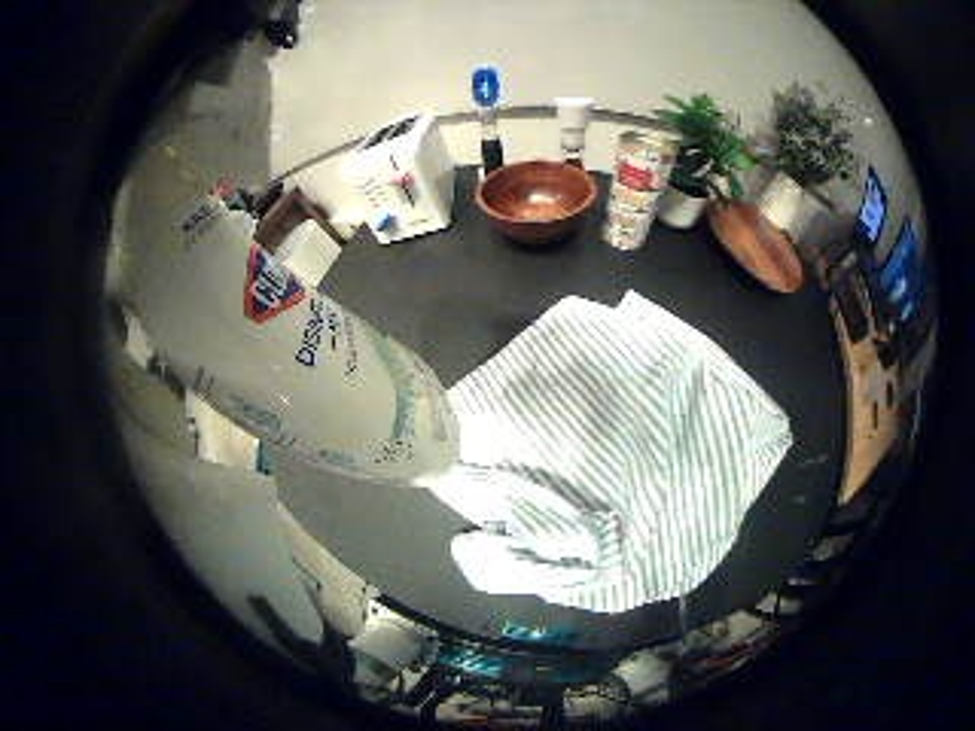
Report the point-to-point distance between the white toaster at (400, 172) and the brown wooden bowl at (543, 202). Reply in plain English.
A straight line from the white toaster at (400, 172) to the brown wooden bowl at (543, 202) would be 25.7 cm long.
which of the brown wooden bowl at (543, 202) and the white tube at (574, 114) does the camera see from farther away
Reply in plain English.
Of the brown wooden bowl at (543, 202) and the white tube at (574, 114), the camera is farther from the brown wooden bowl.
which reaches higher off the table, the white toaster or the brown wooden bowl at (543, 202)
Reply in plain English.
Of the white toaster and the brown wooden bowl at (543, 202), the white toaster is taller.
